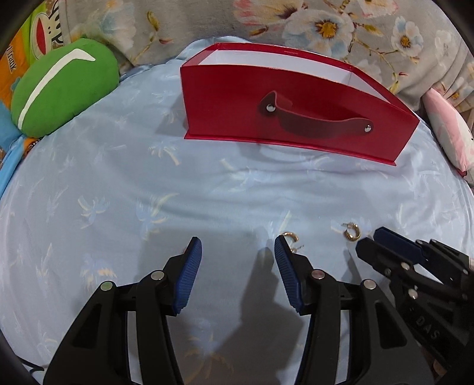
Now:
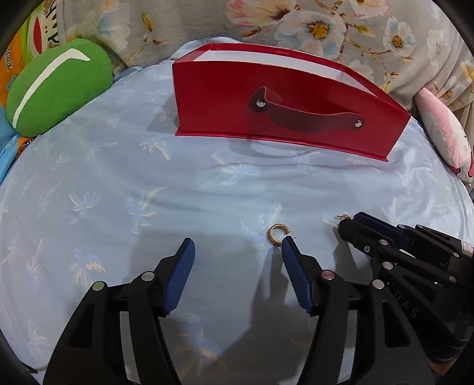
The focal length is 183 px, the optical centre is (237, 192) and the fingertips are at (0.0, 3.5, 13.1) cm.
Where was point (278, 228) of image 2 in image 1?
[287, 236]
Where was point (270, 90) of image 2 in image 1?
[281, 95]
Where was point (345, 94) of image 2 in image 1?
[355, 99]
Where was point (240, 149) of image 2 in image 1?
[249, 153]
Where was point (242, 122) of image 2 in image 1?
[252, 126]
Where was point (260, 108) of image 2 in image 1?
[270, 112]
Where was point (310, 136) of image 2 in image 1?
[319, 140]
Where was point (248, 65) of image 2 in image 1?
[257, 69]
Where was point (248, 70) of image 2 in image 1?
[257, 74]
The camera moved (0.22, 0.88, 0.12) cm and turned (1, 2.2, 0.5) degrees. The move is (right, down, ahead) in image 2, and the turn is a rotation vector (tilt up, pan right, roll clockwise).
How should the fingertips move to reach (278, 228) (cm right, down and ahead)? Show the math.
Same point in image 1: (287, 236)
Lens distortion: too large to triangulate
Depth ≈ 14.0 cm
Right of the camera ≈ 3.3 cm
Down from the camera ≈ 2.8 cm
From the fingertips = (right, down, depth) − fingertips = (3.3, 2.8, 14.0) − (0.0, 3.5, 13.1) = (3.3, -0.7, 0.9) cm
Between the fingers? maybe
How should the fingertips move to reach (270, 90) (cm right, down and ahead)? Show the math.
Same point in image 1: (281, 95)
Lens distortion: too large to triangulate
Depth ≈ 15.6 cm
Right of the camera ≈ 3.3 cm
Down from the camera ≈ -9.9 cm
From the fingertips = (right, down, depth) − fingertips = (3.3, -9.9, 15.6) − (0.0, 3.5, 13.1) = (3.3, -13.4, 2.5) cm
Between the fingers? no
